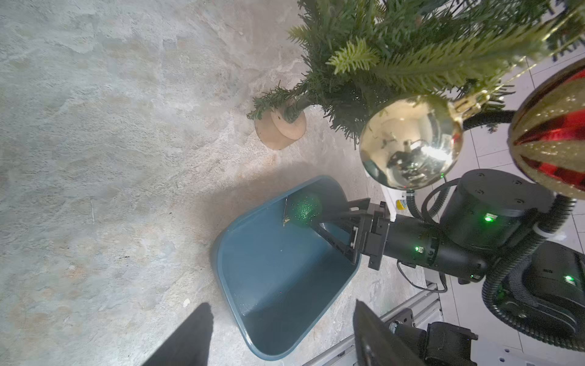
Before approaching the gold ball at pixel (411, 140), how far must I move horizontally and vertically to be lined up? Measure in cm. Reply in plain English. Answer: Depth aside, aligning with the gold ball at pixel (411, 140) needs a move of 7.3 centimeters to the right and 6.0 centimeters up.
Quick check: fingertips to the dark teal tray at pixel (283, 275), along the approach axis, how far? Measure in cm. Reply in plain English. Answer: The approach depth from the fingertips to the dark teal tray is about 17.2 centimeters.
Quick check: fingertips to the gold ball at pixel (411, 140), along the approach axis, how far? Measure in cm. Reply in plain English. Answer: Depth-wise, along the approach, the gold ball at pixel (411, 140) lies in front of the fingers by 5.4 centimeters.
